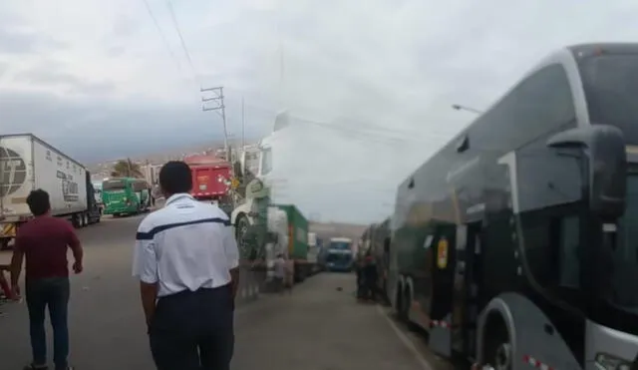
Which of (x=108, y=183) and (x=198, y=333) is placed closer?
(x=198, y=333)

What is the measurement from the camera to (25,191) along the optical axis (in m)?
21.7

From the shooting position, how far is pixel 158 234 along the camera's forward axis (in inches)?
136

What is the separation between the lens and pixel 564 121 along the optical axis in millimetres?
4234

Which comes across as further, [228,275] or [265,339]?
[265,339]

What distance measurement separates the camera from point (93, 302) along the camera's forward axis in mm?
10367

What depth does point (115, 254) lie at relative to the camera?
17.6 metres

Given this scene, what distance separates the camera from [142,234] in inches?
137

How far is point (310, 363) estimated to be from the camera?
6750 millimetres

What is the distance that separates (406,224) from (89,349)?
13.4ft

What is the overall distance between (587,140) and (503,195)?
1641 millimetres

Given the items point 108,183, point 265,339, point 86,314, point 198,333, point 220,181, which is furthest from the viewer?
point 108,183

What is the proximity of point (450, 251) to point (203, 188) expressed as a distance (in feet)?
60.1

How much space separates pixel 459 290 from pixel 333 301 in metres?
2.37

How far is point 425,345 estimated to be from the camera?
8.27 metres

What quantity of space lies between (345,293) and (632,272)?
193 inches

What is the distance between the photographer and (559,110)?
14.3 feet

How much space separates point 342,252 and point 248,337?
146cm

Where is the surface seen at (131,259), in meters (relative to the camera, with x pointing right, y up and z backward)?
(-4.57, -1.82, -16.53)

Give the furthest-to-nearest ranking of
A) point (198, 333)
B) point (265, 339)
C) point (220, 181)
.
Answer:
1. point (220, 181)
2. point (265, 339)
3. point (198, 333)

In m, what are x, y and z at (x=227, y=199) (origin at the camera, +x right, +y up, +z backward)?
(-2.46, -0.40, -18.34)

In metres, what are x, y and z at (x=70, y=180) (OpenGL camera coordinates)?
(-10.76, 0.22, -29.39)

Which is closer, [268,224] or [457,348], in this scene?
[457,348]
